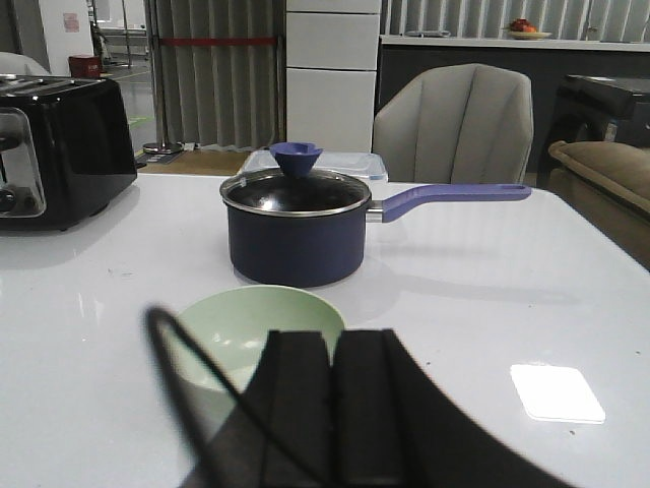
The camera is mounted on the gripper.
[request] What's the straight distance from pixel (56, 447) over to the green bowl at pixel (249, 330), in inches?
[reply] 6.3 inches
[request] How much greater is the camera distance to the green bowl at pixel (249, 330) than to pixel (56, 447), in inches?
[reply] 3.7 inches
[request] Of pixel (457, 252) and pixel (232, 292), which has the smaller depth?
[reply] pixel (232, 292)
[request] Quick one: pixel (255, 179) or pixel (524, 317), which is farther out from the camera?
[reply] pixel (255, 179)
